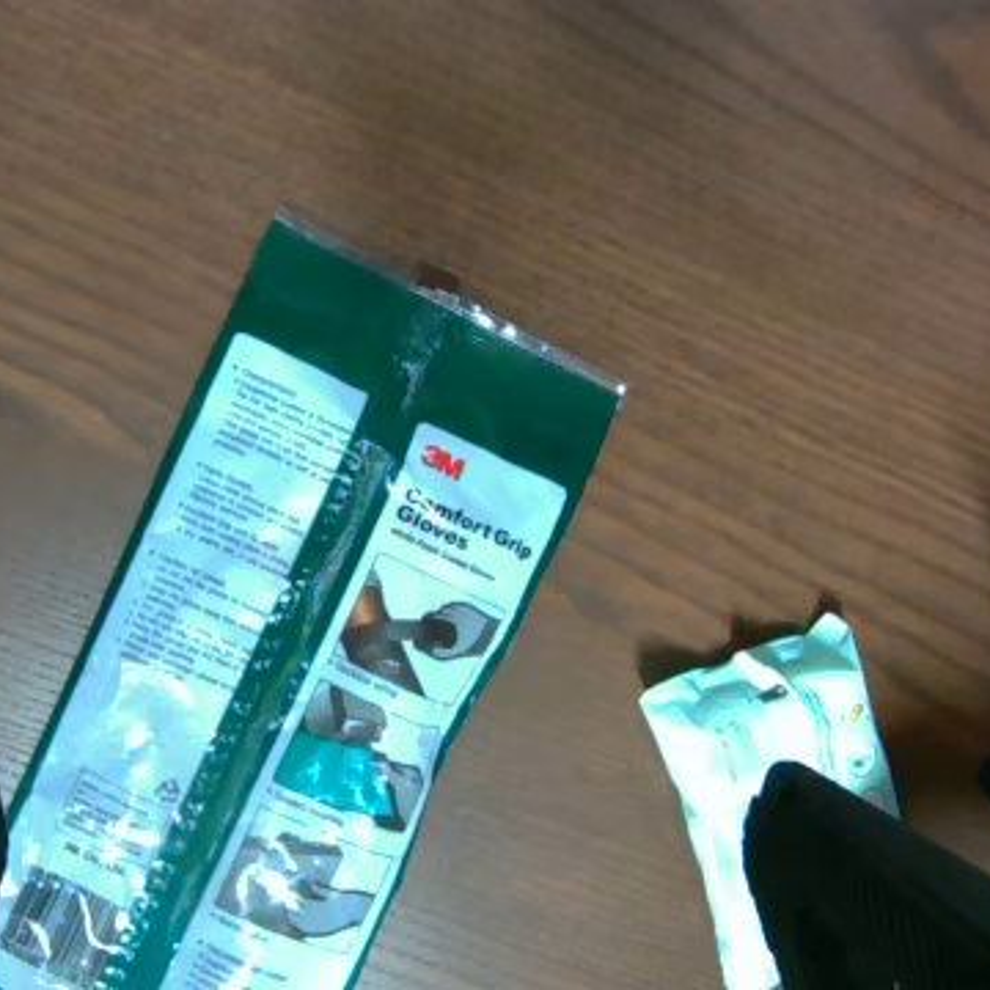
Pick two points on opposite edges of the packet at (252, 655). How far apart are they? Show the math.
True size ≈ 13.0 cm
Opposite edges: (107, 590), (448, 743)
Apparent size = √((448 − 107)² + (743 − 590)²) = 374 px
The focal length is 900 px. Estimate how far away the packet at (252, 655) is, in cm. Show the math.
Distance from the camera = focal length × true size / apparent size = 900 × 13.0 / 374 = 31.3 cm
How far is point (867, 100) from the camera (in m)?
0.328
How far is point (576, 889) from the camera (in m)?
0.333
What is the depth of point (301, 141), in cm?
31.4
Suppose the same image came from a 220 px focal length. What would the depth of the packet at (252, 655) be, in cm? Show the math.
Distance from the camera = focal length × true size / apparent size = 220 × 13.0 / 374 = 7.6 cm
